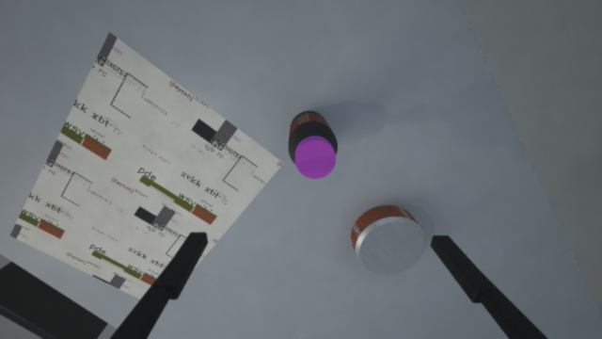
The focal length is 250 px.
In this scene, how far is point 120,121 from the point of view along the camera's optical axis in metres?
0.267

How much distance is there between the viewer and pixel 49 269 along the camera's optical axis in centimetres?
33.9

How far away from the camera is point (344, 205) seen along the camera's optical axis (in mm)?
311

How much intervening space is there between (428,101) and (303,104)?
13.4 cm

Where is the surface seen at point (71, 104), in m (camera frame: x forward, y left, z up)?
(0.260, 0.240, 0.068)

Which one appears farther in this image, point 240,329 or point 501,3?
point 501,3

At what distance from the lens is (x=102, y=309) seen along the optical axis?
367mm

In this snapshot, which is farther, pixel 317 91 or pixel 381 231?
pixel 381 231

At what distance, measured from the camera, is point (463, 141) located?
0.931 feet

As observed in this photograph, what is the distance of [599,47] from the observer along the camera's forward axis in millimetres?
989

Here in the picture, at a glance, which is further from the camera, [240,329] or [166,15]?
[240,329]

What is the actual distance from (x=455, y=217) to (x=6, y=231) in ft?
1.879

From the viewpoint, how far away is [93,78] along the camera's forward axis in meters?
0.251

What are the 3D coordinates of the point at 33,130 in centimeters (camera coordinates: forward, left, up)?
(26.9, 28.9, 4.2)

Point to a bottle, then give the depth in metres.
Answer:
(314, 147), 0.179 metres

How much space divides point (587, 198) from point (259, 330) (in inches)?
67.90

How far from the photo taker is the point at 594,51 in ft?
3.261

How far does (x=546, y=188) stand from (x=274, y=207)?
1.532 m
